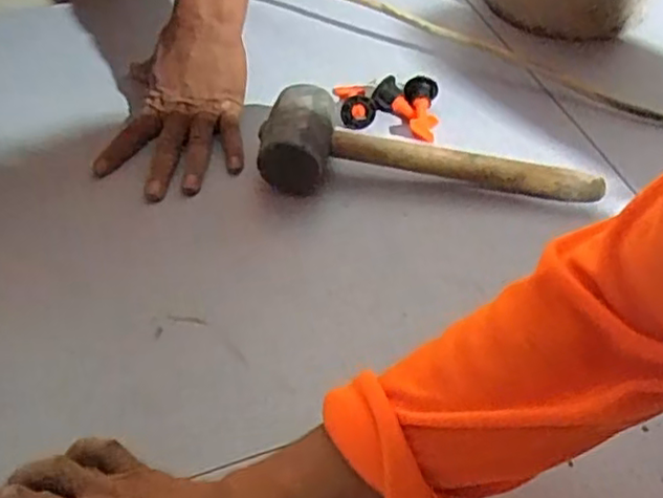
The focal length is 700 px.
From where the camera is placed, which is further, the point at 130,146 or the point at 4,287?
the point at 130,146

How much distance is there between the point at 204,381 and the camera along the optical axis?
498 mm

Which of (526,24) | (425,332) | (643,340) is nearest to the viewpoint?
(643,340)

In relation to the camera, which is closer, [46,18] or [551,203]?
[551,203]

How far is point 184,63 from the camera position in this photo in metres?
0.631

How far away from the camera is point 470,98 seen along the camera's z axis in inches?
27.59

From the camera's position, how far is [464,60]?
2.543 feet

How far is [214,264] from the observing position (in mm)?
571

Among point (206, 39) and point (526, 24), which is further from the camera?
point (526, 24)

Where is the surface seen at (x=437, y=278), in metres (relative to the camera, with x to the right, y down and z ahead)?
(0.087, 0.024, 0.566)

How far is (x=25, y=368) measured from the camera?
1.625ft

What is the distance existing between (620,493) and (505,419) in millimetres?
168

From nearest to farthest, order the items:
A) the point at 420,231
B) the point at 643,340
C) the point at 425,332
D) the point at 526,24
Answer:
the point at 643,340 → the point at 425,332 → the point at 420,231 → the point at 526,24

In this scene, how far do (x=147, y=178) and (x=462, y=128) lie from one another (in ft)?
0.994

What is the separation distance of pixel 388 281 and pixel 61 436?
26.4cm

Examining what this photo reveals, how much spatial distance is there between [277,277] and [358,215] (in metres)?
0.094

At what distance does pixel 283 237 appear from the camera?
1.953ft

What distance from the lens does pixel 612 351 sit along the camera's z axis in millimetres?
315

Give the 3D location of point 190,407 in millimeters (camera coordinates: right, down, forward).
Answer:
(-98, 110, 486)

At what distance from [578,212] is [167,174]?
1.197ft

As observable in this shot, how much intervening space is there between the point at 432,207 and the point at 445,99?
0.453 feet

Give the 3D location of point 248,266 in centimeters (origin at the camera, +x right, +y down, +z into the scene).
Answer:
(-6.7, 1.5, 57.0)

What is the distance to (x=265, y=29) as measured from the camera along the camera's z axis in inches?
31.02
